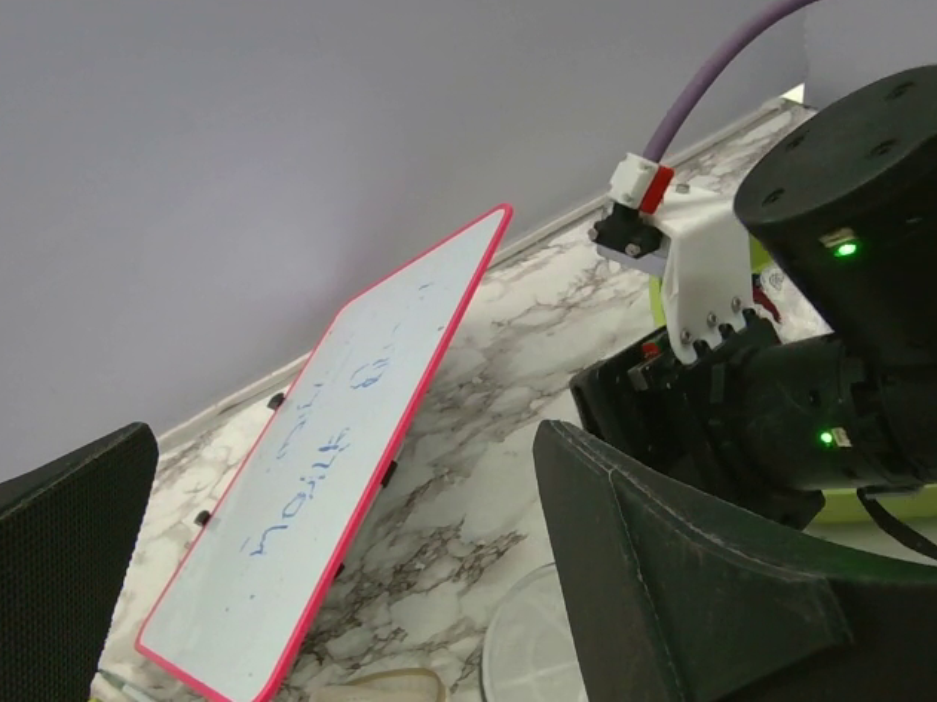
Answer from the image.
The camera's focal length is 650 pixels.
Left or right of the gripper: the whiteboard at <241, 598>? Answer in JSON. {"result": "left"}
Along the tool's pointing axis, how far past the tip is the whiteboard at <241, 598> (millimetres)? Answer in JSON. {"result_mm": 72}
